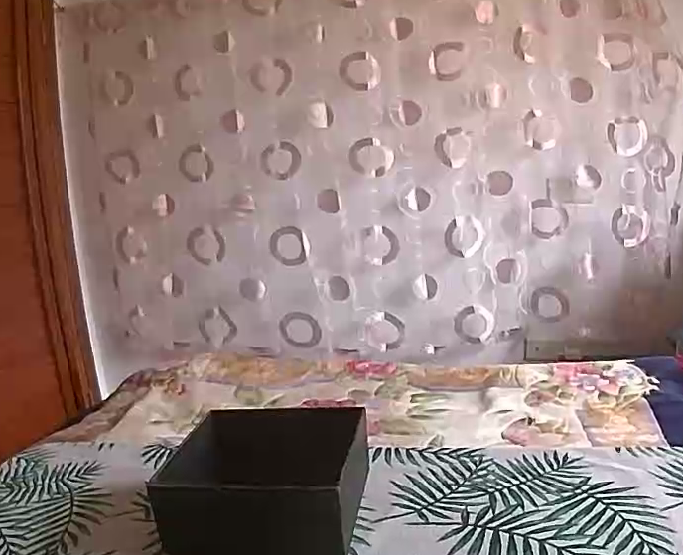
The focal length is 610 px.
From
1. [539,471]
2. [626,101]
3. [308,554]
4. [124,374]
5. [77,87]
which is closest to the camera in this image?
[308,554]

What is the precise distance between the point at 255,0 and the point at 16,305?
1465 mm

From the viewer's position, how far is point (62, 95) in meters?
2.294

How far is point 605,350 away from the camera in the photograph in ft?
6.968

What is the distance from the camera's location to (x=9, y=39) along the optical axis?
1251 mm

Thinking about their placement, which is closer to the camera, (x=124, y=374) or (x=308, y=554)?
(x=308, y=554)

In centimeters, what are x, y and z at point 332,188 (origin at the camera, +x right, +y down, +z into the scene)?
(-3.3, -32.7, 221.6)

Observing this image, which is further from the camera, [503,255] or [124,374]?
[124,374]

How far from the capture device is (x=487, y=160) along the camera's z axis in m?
2.118

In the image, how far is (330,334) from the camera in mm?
2308

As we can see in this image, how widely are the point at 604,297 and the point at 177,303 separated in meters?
1.630

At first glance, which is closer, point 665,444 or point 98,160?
point 665,444

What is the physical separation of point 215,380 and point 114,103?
1373 mm

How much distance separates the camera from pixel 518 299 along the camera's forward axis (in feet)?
7.147

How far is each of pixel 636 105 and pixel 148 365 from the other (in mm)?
2155

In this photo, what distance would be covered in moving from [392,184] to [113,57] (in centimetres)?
122.2

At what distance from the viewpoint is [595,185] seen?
80.81 inches

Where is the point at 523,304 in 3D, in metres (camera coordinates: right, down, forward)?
(0.664, 0.081, 2.178)

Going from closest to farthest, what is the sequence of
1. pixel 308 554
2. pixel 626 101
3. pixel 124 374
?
pixel 308 554, pixel 626 101, pixel 124 374

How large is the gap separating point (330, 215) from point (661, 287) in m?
1.248

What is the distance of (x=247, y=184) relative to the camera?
2.260 metres

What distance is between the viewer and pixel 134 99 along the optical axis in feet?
7.419

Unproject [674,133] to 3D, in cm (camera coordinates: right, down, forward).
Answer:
(119.5, -58.7, 196.8)
